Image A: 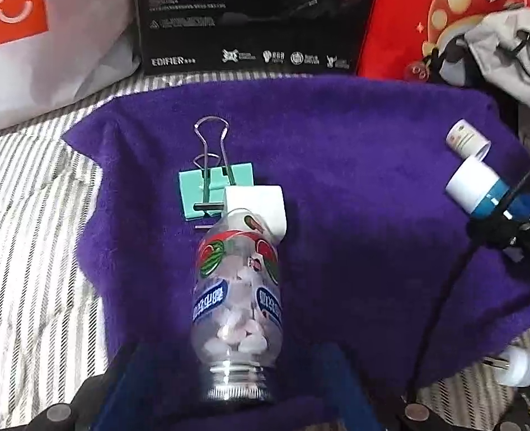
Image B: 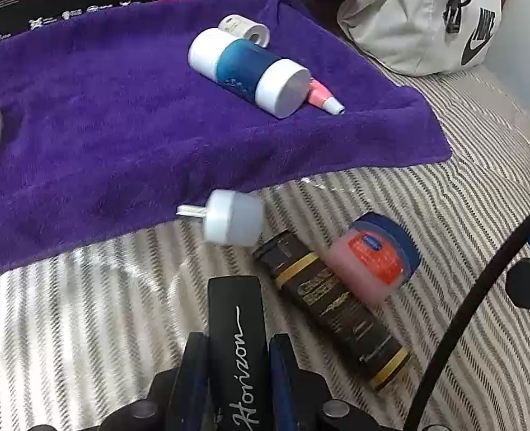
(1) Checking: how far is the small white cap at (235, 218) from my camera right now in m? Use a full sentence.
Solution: The camera sees the small white cap at (235, 218) at a depth of 0.136 m.
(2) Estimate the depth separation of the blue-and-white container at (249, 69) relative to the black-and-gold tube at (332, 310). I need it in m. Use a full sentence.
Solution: From the viewpoint, the blue-and-white container at (249, 69) is farther than the black-and-gold tube at (332, 310) by approximately 0.064 m.
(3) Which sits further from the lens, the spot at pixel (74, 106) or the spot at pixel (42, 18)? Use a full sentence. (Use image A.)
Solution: Of the pair the spot at pixel (42, 18) and the spot at pixel (74, 106), the one farther out is the spot at pixel (74, 106).
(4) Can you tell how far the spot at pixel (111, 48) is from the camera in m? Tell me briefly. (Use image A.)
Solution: The spot at pixel (111, 48) sits 0.251 m from the camera.
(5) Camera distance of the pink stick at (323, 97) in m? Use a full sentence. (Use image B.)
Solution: The picture puts the pink stick at (323, 97) at a depth of 0.216 m.
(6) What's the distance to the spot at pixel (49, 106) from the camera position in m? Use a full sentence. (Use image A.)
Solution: The camera sees the spot at pixel (49, 106) at a depth of 0.235 m.
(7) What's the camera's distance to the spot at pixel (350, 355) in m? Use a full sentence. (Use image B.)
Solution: The picture puts the spot at pixel (350, 355) at a depth of 0.120 m.
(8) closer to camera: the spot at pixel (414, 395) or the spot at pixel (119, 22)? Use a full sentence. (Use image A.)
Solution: Of the spot at pixel (414, 395) and the spot at pixel (119, 22), nearest the camera position is the spot at pixel (414, 395).
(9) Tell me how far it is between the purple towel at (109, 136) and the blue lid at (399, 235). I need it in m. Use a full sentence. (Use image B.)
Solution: The distance separating the purple towel at (109, 136) and the blue lid at (399, 235) is roughly 0.160 m.
